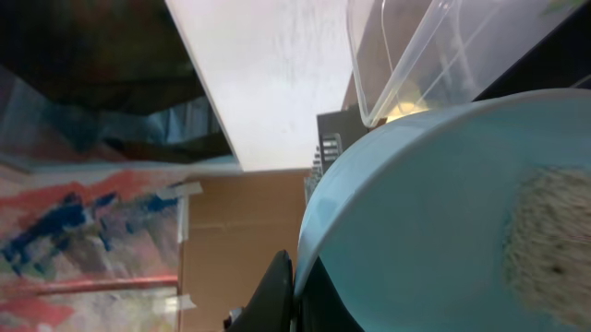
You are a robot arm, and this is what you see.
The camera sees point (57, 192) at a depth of 129.6 cm.
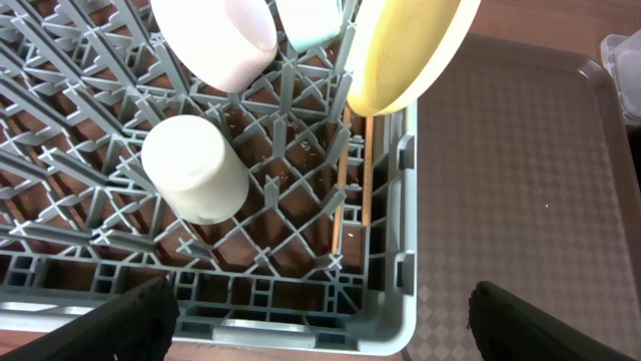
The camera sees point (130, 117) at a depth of 33.1 cm.
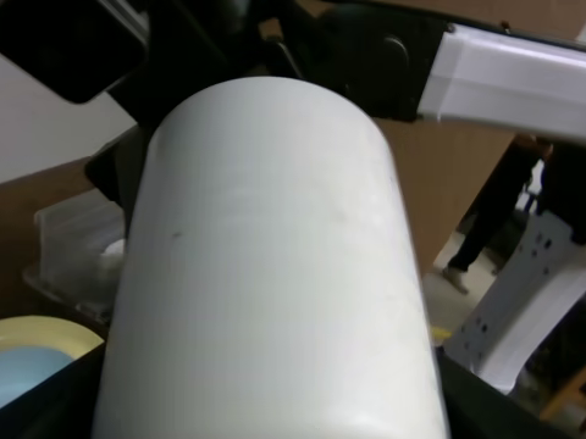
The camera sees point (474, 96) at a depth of 24.3 cm.
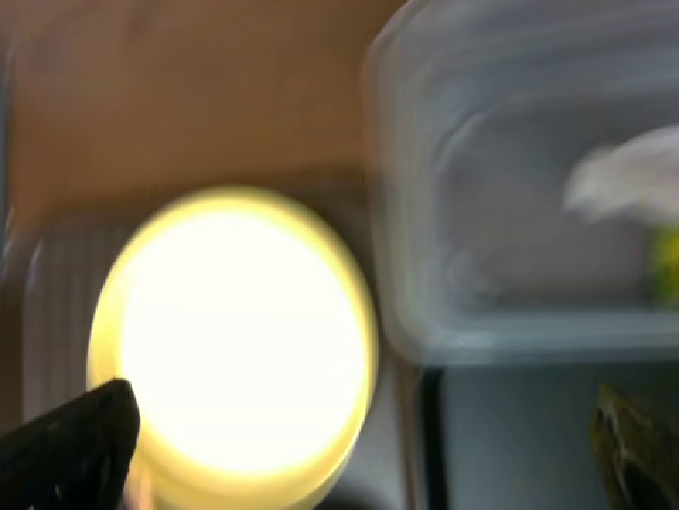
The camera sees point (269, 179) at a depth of 29.6 cm.
